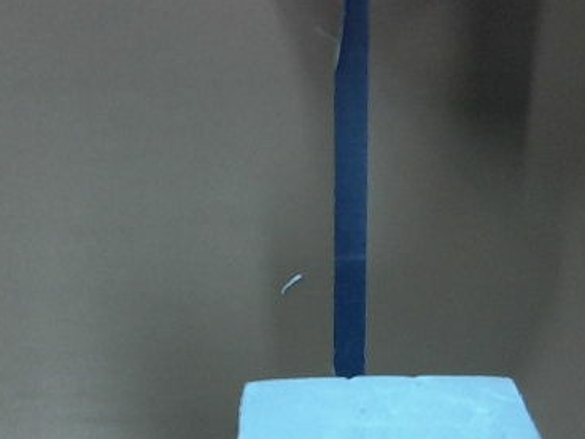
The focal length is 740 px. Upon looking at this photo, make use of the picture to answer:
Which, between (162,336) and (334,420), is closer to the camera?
(334,420)

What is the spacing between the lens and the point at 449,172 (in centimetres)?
21.8

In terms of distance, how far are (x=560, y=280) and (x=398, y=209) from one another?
2.18 inches

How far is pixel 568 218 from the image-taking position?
22.0cm

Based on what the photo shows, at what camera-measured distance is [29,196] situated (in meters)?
0.219

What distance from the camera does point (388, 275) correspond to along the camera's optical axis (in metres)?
0.222

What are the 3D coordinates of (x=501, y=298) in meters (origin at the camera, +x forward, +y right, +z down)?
(0.223, 0.064, 0.024)

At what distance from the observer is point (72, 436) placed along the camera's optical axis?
0.228 metres

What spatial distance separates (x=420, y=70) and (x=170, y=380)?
0.391 feet

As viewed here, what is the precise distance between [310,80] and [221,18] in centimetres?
3.0

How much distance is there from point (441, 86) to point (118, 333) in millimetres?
121

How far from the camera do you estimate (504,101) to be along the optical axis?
21.5 cm

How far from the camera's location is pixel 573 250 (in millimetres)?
221

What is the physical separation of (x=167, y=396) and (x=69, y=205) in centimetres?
6.5

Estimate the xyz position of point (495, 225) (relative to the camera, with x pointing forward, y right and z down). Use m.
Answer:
(0.220, 0.061, 0.002)

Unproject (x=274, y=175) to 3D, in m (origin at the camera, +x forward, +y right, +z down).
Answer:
(0.218, -0.005, -0.013)

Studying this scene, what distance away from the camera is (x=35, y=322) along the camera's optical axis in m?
0.224

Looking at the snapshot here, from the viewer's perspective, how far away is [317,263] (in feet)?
0.727

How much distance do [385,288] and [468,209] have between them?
0.034 m

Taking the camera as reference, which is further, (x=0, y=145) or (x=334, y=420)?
(x=0, y=145)
